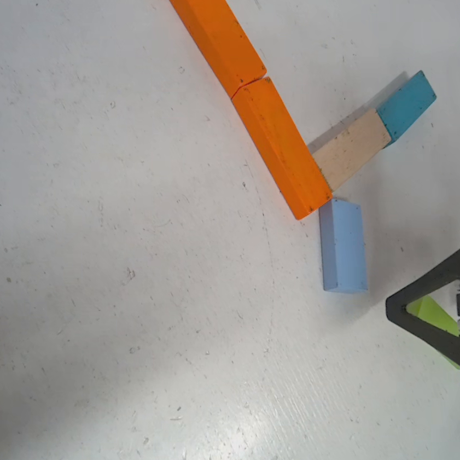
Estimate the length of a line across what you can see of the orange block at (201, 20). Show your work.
Physical size ≈ 3.1 cm
Endpoints: (187, 29), (228, 5)
Size in pixels = √((228 − 187)² + (29 − 5)²) = 48 px
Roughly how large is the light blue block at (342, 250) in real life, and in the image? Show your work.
Physical size ≈ 6.3 cm
Endpoints: (339, 200), (346, 292)
Size in pixels = √((346 − 339)² + (292 − 200)²) = 92 px
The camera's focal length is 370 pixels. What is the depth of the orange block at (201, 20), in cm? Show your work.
Depth = focal length × physical size / size in pixels = 370 × 3.1 / 48 = 23.9 cm
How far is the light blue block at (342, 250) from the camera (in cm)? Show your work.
Depth = focal length × physical size / size in pixels = 370 × 6.3 / 92 = 25.3 cm
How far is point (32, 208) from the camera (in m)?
0.180
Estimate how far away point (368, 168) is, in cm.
30.4
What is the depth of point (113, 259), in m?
0.194
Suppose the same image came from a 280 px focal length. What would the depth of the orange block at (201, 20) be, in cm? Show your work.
Depth = focal length × physical size / size in pixels = 280 × 3.1 / 48 = 18.1 cm
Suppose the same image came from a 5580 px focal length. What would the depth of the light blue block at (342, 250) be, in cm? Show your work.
Depth = focal length × physical size / size in pixels = 5580 × 6.3 / 92 = 382.1 cm
